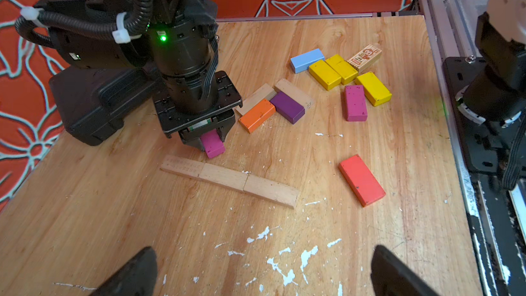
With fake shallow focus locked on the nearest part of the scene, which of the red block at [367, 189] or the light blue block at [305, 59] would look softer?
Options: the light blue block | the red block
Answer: the light blue block
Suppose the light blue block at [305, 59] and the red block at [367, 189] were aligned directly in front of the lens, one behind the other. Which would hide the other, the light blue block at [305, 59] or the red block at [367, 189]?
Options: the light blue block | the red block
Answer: the red block
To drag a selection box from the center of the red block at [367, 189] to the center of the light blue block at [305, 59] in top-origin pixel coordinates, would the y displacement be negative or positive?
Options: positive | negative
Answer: negative
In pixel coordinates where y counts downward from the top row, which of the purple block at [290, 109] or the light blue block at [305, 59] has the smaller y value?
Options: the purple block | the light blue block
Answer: the light blue block
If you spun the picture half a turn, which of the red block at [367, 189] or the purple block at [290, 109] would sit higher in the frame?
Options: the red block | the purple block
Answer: the red block
